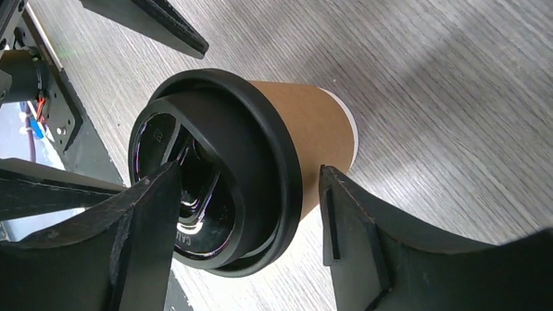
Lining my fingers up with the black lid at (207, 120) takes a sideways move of 1.5 cm left.
